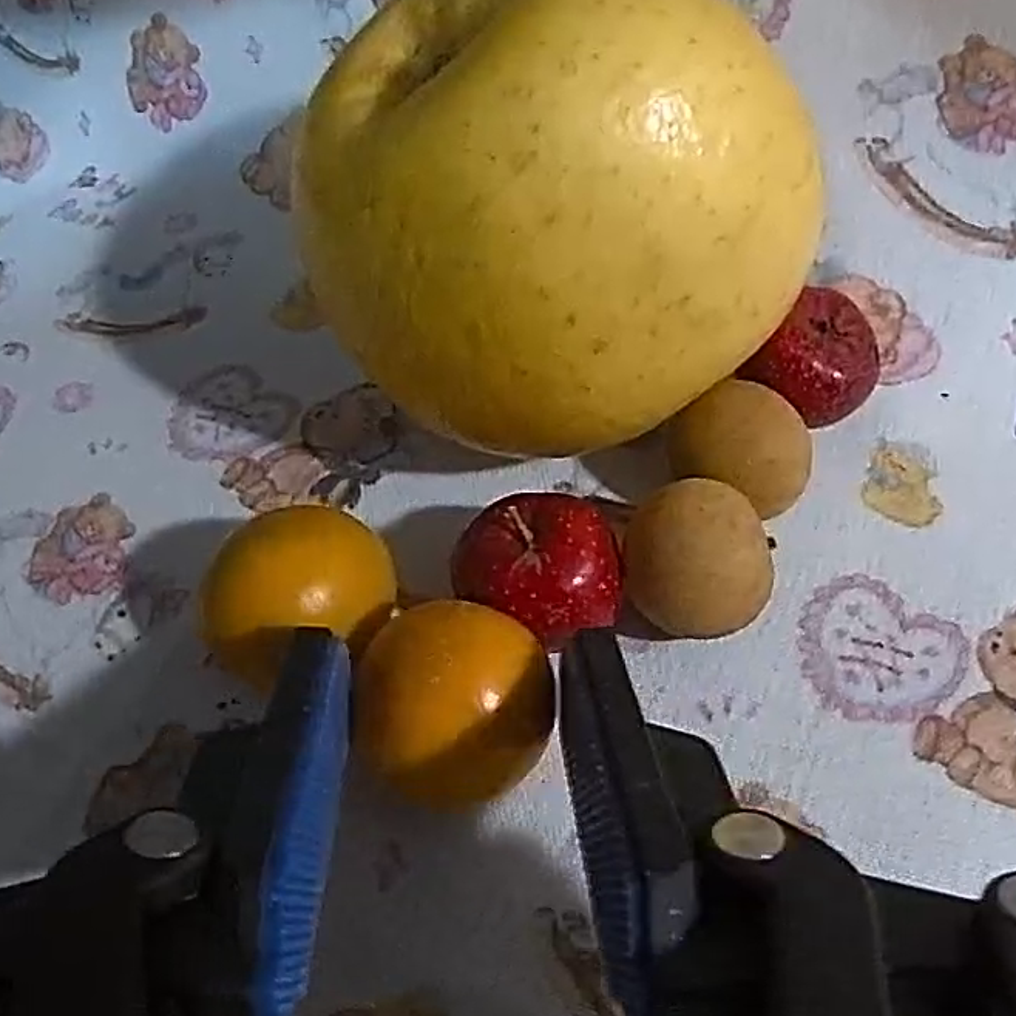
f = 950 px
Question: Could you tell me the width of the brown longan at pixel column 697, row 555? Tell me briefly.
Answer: Looks like 2.2 cm.

